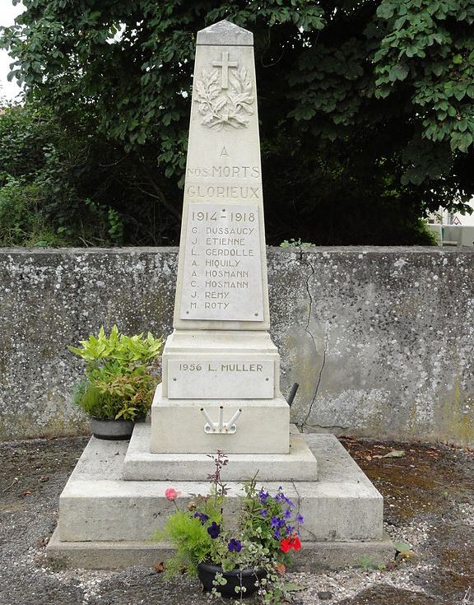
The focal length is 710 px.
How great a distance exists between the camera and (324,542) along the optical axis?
3.79 meters

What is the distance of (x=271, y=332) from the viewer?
19.1 feet

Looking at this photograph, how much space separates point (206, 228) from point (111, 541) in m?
1.81

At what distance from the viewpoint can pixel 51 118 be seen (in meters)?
8.95

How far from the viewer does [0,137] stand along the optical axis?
30.4ft

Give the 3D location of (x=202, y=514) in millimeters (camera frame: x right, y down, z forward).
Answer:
(-164, 1013, 3398)

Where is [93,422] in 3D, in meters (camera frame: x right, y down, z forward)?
(-0.96, 0.81, 4.76)

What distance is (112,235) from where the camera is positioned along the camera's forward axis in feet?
27.0

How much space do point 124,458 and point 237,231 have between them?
1492 millimetres

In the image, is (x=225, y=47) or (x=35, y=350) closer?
(x=225, y=47)

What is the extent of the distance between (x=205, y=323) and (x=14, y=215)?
4.63 metres

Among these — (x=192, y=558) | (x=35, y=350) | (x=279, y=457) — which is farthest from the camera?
(x=35, y=350)

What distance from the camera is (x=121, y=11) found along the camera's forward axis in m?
6.27

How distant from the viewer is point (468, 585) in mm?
3576

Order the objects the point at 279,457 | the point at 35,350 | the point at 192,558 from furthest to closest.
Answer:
1. the point at 35,350
2. the point at 279,457
3. the point at 192,558

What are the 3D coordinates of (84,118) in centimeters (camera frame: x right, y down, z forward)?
(-180, -216, 837)

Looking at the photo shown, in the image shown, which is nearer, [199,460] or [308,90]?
[199,460]

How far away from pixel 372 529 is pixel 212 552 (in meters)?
1.01

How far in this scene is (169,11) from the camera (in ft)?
19.9

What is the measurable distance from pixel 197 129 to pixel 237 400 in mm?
1590

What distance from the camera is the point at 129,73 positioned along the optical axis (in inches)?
267

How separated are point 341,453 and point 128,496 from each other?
1504mm

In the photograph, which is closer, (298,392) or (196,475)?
(196,475)
